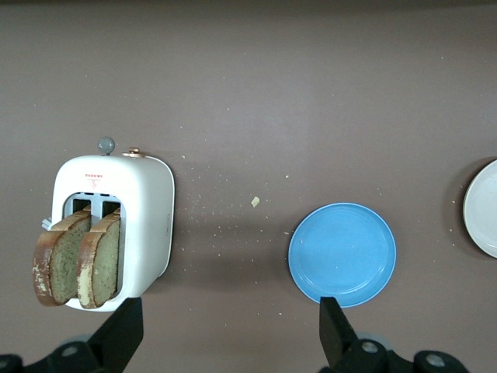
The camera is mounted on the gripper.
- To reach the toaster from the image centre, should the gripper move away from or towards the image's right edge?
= away from
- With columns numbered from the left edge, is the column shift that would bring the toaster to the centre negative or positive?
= positive
